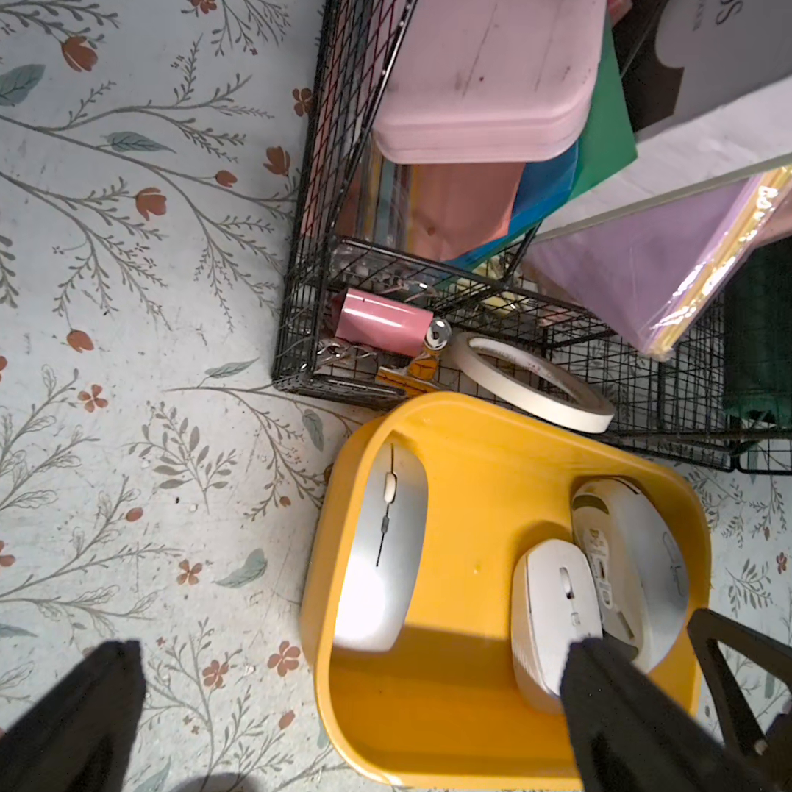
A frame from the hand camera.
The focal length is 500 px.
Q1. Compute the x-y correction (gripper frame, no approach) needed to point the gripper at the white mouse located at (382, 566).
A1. right by 19 millimeters; down by 105 millimeters

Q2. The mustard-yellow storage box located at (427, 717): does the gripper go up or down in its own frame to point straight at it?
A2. down

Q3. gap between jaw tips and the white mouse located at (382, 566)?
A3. 164 millimeters

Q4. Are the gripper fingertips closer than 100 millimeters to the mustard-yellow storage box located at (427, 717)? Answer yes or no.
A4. no

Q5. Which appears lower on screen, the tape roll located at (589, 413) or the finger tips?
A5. the finger tips

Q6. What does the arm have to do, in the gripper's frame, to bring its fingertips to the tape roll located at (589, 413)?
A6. right by 120 millimeters; down by 35 millimeters; forward by 149 millimeters

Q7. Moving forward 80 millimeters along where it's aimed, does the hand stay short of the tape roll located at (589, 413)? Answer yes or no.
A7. yes

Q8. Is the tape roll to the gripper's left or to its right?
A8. right

